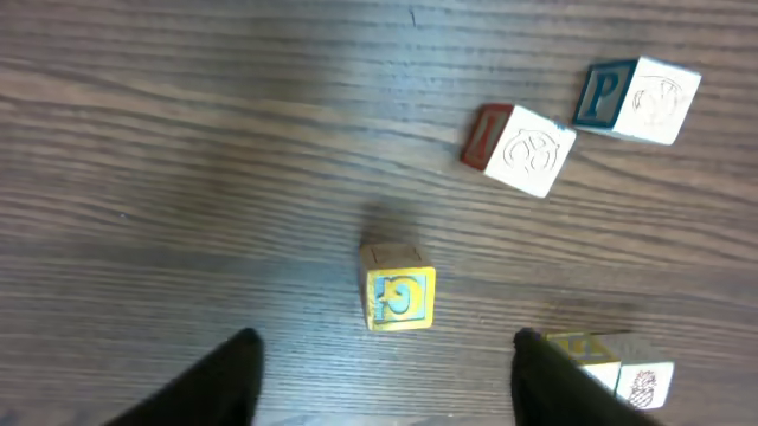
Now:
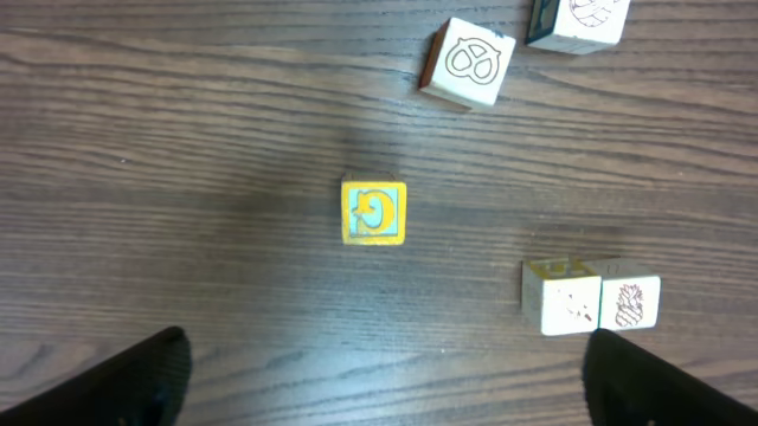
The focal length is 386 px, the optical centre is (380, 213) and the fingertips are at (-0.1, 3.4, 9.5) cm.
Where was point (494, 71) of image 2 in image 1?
[550, 164]
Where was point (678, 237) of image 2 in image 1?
[683, 314]
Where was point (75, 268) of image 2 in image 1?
[54, 328]
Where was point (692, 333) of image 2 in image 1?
[682, 400]
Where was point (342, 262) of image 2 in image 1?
[359, 329]
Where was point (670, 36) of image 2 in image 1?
[707, 127]
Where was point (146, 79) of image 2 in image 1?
[157, 128]
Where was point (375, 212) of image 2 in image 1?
[402, 298]
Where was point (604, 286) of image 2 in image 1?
[622, 371]
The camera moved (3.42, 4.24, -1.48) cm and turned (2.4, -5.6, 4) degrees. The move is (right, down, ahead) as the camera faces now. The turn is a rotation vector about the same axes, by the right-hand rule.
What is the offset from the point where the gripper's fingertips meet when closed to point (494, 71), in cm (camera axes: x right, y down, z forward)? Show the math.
Same point in image 1: (550, 164)
Lens distortion: small
Corrected for the turn = (550, 164) rotated by (-2.4, 5.6, -4) degrees = (593, 165)
Parallax in x = 593 - 494 = 99 px
Pixels from centre = 593 - 380 = 213 px
Depth = (focal length * move right - pixels from centre * move ahead) / parallax = (386 * 3.42 - 213 * (-1.48)) / 99 = (1320.12 - (-315.24)) / 99 = 1635.36 / 99 = 16.5 cm
Right of the camera = (x - centre x) * depth / focal length = (494 - 380) * 16.5 / 386 = 4.9 cm
Down from the camera = (y - centre y) * depth / focal length = (71 - 213) * 16.5 / 386 = -6.1 cm
From the fingertips = (right, down, depth) - fingertips = (4.9, -6.1, 16.5) - (-0.1, 3.4, 9.5) = (5.0, -9.5, 7.0) cm
Between the fingers? no
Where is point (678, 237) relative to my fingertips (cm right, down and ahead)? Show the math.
Same point in image 1: (683, 314)
Lens distortion: small
Corrected for the turn = (683, 314) rotated by (-2.4, 5.6, -4) degrees = (761, 316)
Parallax in x = 761 - 678 = 83 px
Pixels from centre = 761 - 380 = 381 px
Depth = (focal length * move right - pixels from centre * move ahead) / parallax = (386 * 3.42 - 381 * (-1.48)) / 83 = (1320.12 - (-563.88)) / 83 = 1884 / 83 = 22.7 cm
Right of the camera ≈ 17.7 cm
Down from the camera ≈ 1.4 cm
From the fingertips = (right, down, depth) - fingertips = (17.7, 1.4, 22.7) - (-0.1, 3.4, 9.5) = (17.8, -2.0, 13.2) cm
Between the fingers? no
